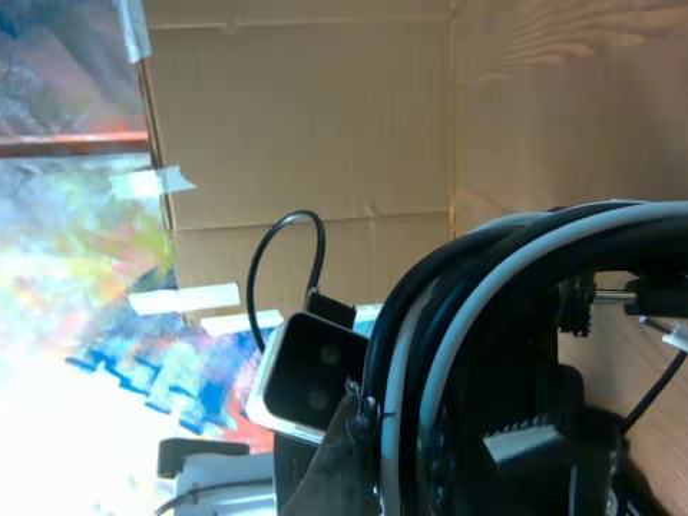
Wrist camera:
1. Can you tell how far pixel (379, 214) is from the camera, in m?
0.983 m
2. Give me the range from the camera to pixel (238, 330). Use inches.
41.4 in
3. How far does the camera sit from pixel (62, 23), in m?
0.862 m
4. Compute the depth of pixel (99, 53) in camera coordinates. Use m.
0.880 m
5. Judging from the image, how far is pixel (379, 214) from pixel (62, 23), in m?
0.671 m
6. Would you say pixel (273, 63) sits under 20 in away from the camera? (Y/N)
N
